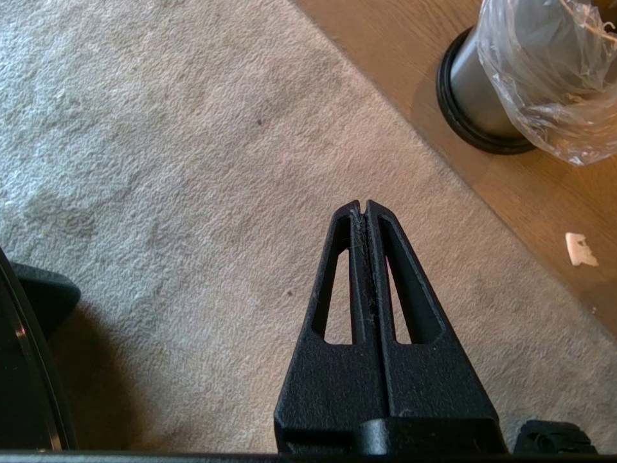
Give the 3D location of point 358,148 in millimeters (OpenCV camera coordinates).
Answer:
(83, -138, 697)

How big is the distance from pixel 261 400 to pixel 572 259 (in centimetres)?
55.3

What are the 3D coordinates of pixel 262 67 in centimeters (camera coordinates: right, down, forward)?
(-7.8, -27.8, 71.8)

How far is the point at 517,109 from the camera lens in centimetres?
49.8

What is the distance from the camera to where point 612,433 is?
629mm

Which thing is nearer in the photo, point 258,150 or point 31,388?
point 31,388

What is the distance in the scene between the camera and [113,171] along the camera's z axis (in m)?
0.697

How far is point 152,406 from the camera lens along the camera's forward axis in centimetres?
64.8

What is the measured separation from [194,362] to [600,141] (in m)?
0.622

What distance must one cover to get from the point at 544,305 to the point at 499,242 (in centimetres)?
12.2

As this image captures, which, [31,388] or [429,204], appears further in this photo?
[429,204]

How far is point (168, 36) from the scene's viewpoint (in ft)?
2.386

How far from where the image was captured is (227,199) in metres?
0.687

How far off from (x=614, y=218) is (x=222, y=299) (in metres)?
0.660

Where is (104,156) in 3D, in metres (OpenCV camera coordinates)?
(-0.334, -0.122, 0.700)

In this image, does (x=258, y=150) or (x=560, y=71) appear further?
(x=258, y=150)

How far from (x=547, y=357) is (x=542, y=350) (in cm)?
1.2

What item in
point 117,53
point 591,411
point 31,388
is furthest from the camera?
point 117,53

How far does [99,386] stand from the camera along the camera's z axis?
2.149 ft

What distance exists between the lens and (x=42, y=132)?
0.709m

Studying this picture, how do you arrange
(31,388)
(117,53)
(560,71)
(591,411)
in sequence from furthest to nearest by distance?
(117,53) > (591,411) > (560,71) > (31,388)

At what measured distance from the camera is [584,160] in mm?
460

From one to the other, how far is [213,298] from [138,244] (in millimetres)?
148
